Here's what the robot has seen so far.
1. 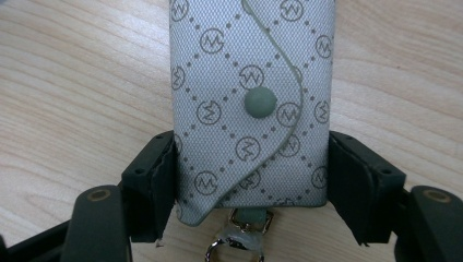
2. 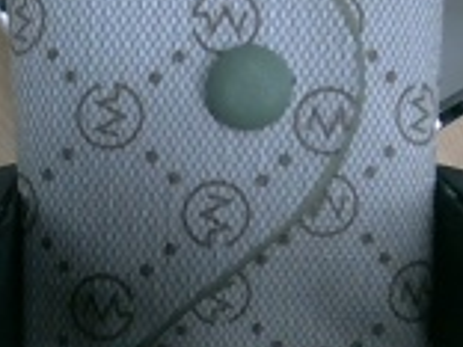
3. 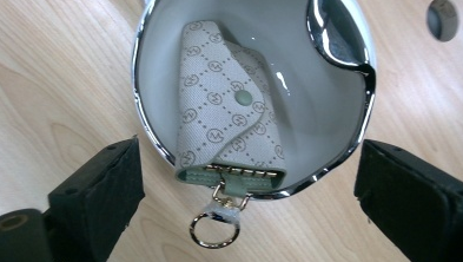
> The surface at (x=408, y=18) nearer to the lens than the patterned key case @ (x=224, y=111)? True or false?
False.
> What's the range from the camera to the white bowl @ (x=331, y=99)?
6.1 inches.
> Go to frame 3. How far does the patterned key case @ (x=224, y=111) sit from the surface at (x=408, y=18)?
10.5 inches.
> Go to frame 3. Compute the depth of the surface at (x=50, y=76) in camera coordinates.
7.2 inches.
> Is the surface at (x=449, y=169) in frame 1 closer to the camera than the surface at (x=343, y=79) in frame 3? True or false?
True.
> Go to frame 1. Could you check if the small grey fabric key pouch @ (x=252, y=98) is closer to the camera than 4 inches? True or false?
True.
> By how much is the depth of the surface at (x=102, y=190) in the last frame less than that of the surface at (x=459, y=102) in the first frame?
1.7 inches.
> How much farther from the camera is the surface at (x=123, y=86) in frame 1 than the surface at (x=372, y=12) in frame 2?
1.1 inches.
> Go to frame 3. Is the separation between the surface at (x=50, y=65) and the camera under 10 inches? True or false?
True.
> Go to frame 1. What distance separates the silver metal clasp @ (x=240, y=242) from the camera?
3.7 inches.
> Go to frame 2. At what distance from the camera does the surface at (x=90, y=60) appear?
3.1 inches.
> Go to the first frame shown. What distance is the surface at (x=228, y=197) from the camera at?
3.2 inches.
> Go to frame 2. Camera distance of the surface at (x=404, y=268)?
3.4 inches.
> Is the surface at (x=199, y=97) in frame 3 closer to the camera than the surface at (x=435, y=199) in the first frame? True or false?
False.
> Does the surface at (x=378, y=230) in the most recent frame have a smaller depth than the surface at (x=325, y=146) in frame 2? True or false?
False.
